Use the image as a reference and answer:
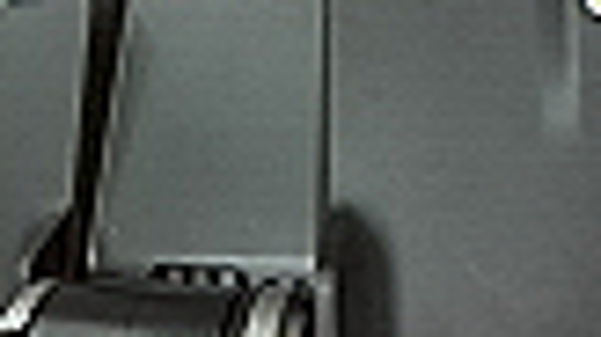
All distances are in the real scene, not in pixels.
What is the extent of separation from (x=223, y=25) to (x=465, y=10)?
191 mm

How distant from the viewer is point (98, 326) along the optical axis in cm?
36.0

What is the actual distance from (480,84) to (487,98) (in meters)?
0.011

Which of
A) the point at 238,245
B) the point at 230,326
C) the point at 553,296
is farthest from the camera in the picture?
the point at 238,245

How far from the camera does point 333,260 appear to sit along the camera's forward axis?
1.342 feet

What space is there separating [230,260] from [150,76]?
174 millimetres

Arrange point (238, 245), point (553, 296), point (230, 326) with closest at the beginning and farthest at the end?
point (230, 326), point (553, 296), point (238, 245)

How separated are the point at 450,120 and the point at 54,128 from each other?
29.7 cm

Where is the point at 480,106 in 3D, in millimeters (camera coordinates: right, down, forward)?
(112, -40, 448)

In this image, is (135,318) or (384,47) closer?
(135,318)

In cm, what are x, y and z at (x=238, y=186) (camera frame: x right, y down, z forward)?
(-4.8, 1.4, 50.1)

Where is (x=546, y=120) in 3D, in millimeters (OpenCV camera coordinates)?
(149, -30, 441)

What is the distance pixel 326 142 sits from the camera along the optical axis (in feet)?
1.508

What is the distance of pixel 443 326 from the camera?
1.389 feet

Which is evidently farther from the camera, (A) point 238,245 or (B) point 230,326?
(A) point 238,245

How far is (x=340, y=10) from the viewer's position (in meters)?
0.477

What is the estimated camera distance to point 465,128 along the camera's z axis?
447 millimetres

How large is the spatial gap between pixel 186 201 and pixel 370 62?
0.172 metres

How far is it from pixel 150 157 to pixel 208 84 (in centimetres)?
7.6

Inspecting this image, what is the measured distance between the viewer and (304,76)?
1.687 feet

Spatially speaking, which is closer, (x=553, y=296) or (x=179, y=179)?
(x=553, y=296)

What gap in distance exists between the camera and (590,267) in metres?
0.424

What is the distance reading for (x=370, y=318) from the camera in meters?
0.426
